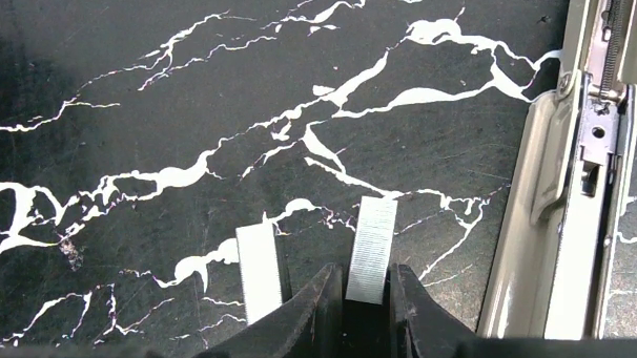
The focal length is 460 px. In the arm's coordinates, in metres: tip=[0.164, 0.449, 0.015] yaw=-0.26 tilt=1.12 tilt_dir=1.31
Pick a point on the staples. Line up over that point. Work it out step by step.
Staples: pixel (372, 251)
Spot straight below the gripper: (363, 275)
Gap right in the picture ≈ 0.003 m
Gap up in the picture ≈ 0.008 m
Picture right, in the arm's axes = (cos(yaw), sin(yaw)) = (cos(-0.26), sin(-0.26)) = (0.966, -0.257)
Picture up, in the arm's axes = (-sin(yaw), cos(yaw)) = (0.257, 0.966)
Move = gap right * picture right + gap up * picture up = 0.003 * (0.966, -0.257) + 0.008 * (0.257, 0.966) = (0.005, 0.007) m
New position = tip + move = (0.164, 0.449) + (0.005, 0.007) = (0.169, 0.456) m
Length of the move = sqrt(0.005^2 + 0.007^2) = 0.009 m
Lined up to begin with (within 0.02 m)? 0.009 < 0.02, so yes
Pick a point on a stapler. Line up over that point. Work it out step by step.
Stapler: pixel (572, 174)
Spot straight below the gripper: (363, 275)
Gap right in the picture ≈ 0.063 m
Gap up in the picture ≈ 0.026 m
Picture right, in the arm's axes = (cos(yaw), sin(yaw)) = (cos(-0.26), sin(-0.26)) = (0.966, -0.257)
Picture up, in the arm's axes = (-sin(yaw), cos(yaw)) = (0.257, 0.966)
Move = gap right * picture right + gap up * picture up = 0.063 * (0.966, -0.257) + 0.026 * (0.257, 0.966) = (0.068, 0.009) m
New position = tip + move = (0.164, 0.449) + (0.068, 0.009) = (0.232, 0.458) m
Length of the move = sqrt(0.068^2 + 0.009^2) = 0.069 m
Lined up to begin with (within 0.02 m)? 0.069 >= 0.02, so no
